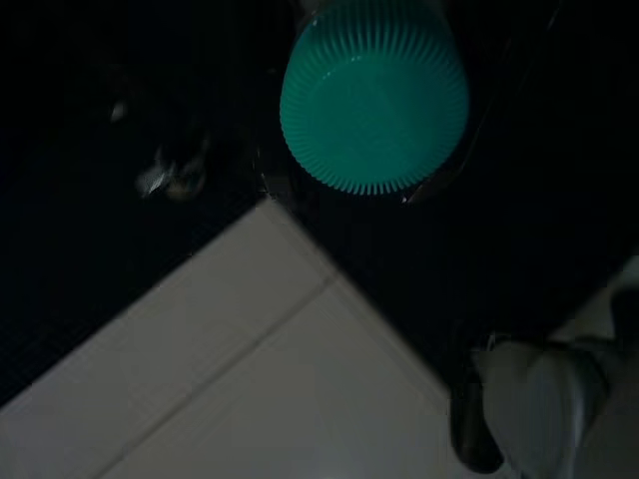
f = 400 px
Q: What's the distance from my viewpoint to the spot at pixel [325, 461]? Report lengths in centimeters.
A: 56.7 cm
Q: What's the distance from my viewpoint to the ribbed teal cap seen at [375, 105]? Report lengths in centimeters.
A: 6.6 cm
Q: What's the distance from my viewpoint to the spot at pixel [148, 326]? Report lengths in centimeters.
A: 67.7 cm
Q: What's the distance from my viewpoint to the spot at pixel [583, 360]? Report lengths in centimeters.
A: 26.1 cm
